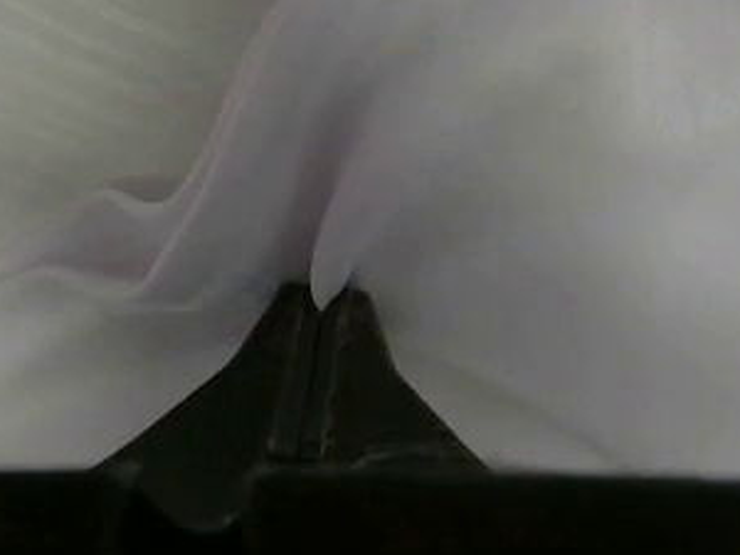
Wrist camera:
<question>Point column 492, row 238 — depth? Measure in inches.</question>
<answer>5.6 in</answer>
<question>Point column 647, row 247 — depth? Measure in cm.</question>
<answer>14.3 cm</answer>
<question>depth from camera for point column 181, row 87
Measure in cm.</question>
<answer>13.2 cm</answer>
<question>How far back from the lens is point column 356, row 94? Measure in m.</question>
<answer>0.131 m</answer>
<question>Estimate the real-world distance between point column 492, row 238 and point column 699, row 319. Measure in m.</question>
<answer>0.036 m</answer>
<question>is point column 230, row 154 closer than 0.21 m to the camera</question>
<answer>yes</answer>
